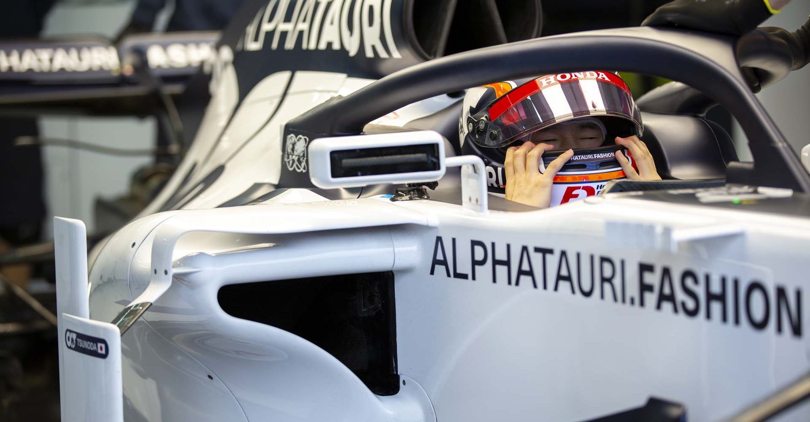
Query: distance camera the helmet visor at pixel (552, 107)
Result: 214.0 centimeters or so.
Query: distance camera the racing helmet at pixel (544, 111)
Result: 214.0 centimeters or so.
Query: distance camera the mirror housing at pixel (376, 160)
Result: 181.9 centimeters or so.
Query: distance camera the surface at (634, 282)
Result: 169.2 centimeters or so.
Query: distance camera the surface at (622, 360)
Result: 171.9 centimeters or so.
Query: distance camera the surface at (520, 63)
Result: 190.4 centimeters or so.
